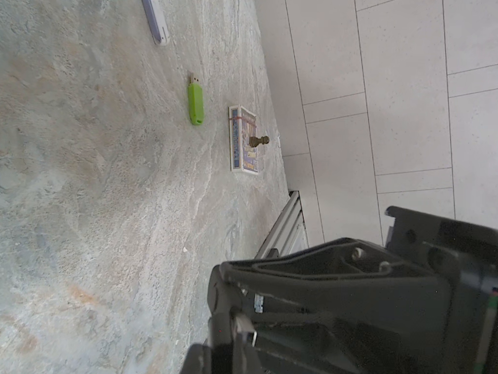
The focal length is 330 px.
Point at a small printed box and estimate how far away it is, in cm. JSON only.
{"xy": [243, 161], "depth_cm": 44.6}
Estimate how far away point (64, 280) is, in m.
0.214
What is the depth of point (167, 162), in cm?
32.4
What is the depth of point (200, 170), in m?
0.375
